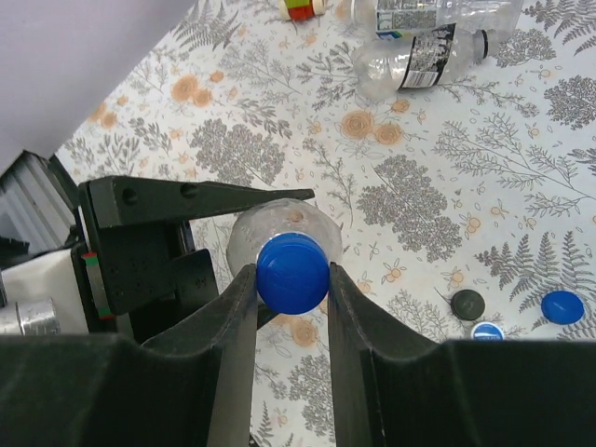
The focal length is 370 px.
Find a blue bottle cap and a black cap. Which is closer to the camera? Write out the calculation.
Blue bottle cap: at (292, 264), depth ≈ 14.1 cm
Black cap: at (468, 306), depth ≈ 34.7 cm
Compare the depths: 14.1 < 34.7
Answer: blue bottle cap
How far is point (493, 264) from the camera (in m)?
0.361
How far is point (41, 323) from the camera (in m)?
0.108
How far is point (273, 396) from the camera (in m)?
0.391
